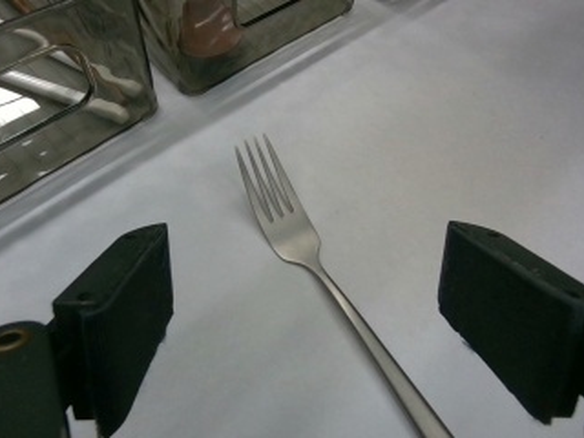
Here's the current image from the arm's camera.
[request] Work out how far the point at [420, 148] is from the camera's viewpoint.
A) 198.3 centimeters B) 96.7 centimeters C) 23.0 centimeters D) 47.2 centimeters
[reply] C)
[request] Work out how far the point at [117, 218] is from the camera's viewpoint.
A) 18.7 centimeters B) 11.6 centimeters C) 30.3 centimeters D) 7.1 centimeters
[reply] A)
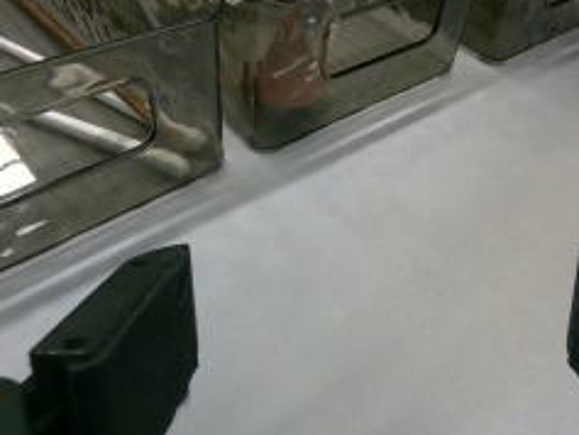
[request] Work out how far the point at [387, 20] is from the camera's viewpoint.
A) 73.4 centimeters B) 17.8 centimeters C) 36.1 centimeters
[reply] C)
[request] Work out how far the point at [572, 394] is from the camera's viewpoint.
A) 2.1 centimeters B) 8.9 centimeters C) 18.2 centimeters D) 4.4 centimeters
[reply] C)
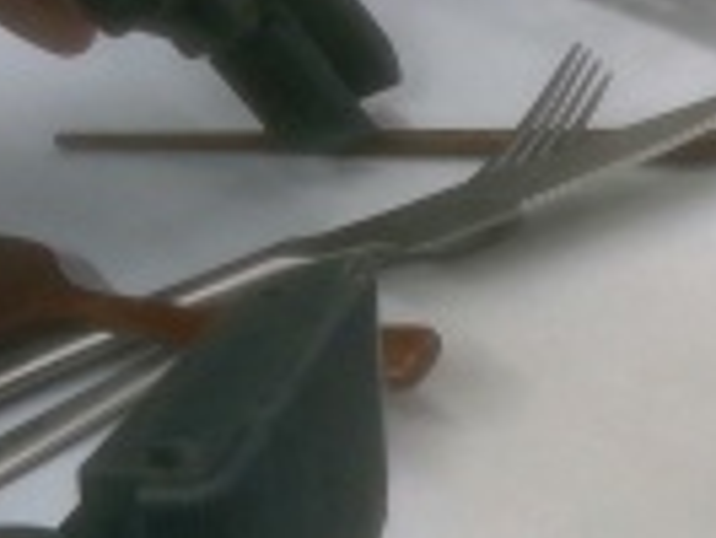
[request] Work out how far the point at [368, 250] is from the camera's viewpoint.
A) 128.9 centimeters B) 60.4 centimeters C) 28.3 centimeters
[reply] C)
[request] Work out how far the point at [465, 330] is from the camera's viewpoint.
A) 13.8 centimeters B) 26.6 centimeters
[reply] B)
